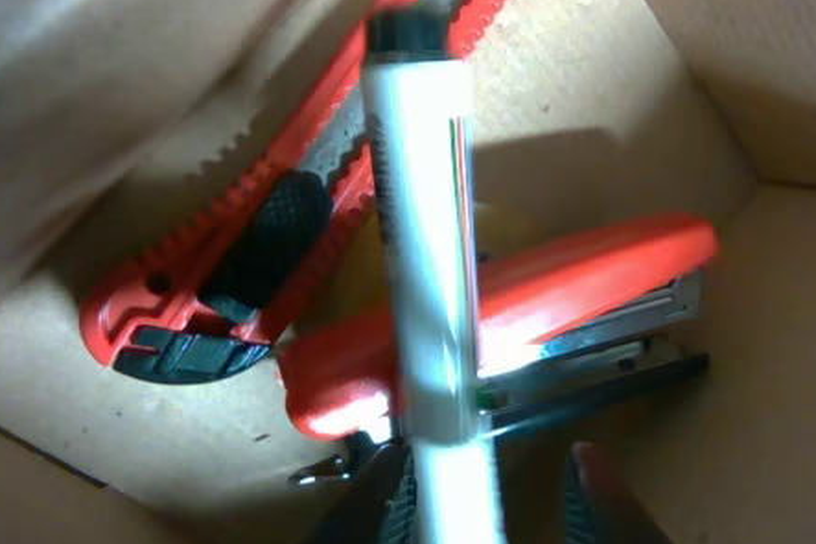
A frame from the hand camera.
- Give the lateral move that would center the gripper on the light-tan cardboard box at column 794, row 85. (in cm)
- 7.8 cm right
- Along the gripper frame's vertical axis, how far is the light-tan cardboard box at column 794, row 85 from where the gripper points? (in cm)
- 4.7 cm up
- what's the forward distance to the light-tan cardboard box at column 794, row 85 from the fingertips along the gripper's pointing direction
(in cm)
- 8.0 cm
